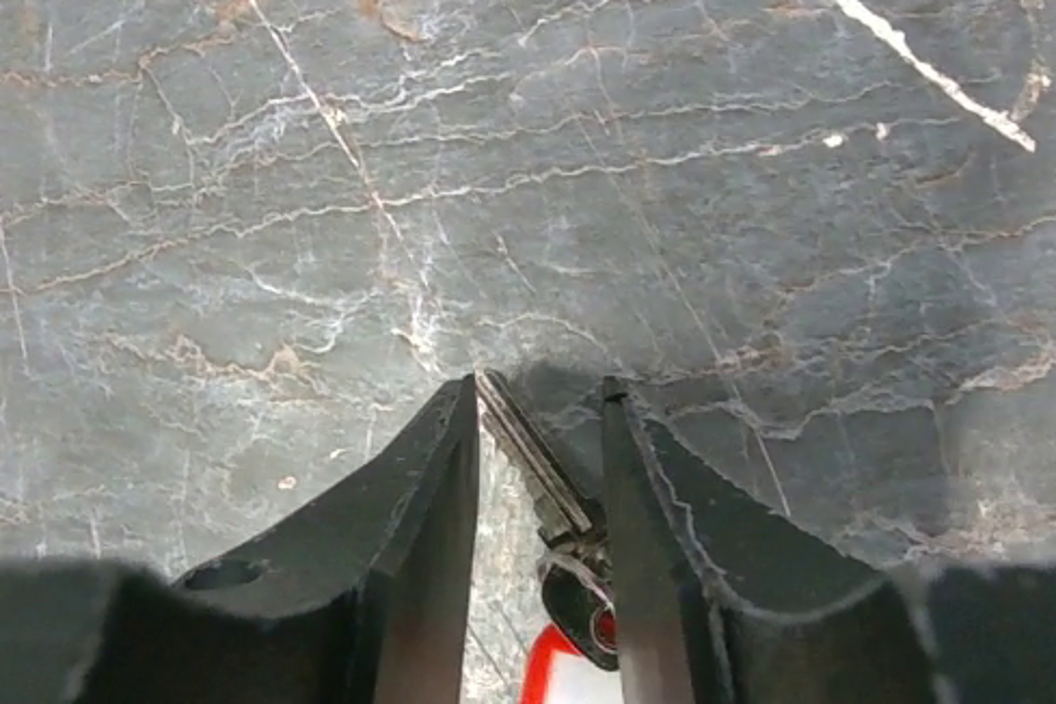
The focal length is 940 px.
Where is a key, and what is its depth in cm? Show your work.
Location: (569, 512)
Edge pixels: (523, 409), (610, 669)
Apparent size = √((610 - 523)² + (669 - 409)²) = 274 px
True size ≈ 4.5 cm
Distance = focal length × true size / apparent size = 940 × 4.5 / 274 = 15.4 cm
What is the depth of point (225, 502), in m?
0.179
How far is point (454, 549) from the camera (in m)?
0.112
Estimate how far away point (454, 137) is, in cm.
16.6
